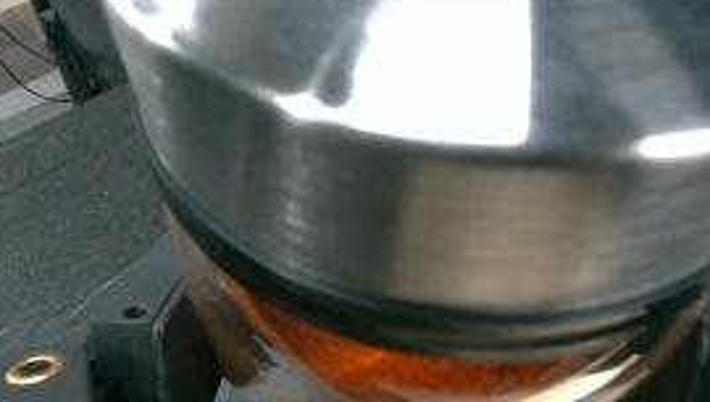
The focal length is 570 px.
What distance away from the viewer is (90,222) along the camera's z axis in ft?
0.54

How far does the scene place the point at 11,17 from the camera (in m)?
1.40

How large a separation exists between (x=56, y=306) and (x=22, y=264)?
19 millimetres

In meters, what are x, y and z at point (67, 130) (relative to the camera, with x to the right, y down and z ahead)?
(-0.095, -0.023, 0.188)

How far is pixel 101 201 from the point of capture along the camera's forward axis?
6.71 inches

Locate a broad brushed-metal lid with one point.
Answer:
(474, 106)

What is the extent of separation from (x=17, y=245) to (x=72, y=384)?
0.384ft

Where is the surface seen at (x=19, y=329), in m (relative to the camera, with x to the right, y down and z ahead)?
(-0.086, 0.033, 0.144)

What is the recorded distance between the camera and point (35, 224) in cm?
16.5

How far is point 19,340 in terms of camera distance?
0.460 feet

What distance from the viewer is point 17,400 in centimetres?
6.0

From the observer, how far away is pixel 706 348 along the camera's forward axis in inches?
2.77

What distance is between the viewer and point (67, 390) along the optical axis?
2.44 inches
